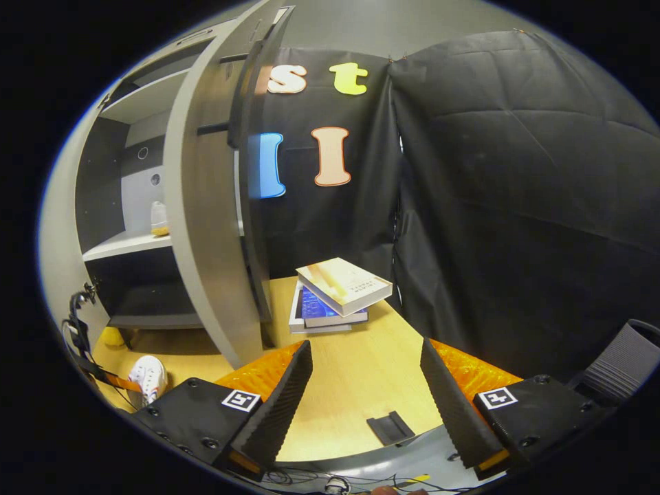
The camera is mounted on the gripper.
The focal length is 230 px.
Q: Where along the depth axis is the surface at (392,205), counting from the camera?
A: Looks like 94.8 centimetres.
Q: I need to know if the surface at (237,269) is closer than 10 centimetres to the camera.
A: nope
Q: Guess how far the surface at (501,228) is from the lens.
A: Somewhere near 50.1 centimetres.
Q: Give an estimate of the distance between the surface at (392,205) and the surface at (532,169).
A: I'd say 64.1 centimetres.
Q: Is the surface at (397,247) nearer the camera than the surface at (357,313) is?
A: nope
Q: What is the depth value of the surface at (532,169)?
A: The camera is 35.1 centimetres from the surface at (532,169).
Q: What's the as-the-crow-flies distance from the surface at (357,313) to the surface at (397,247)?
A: I get 56.1 centimetres.
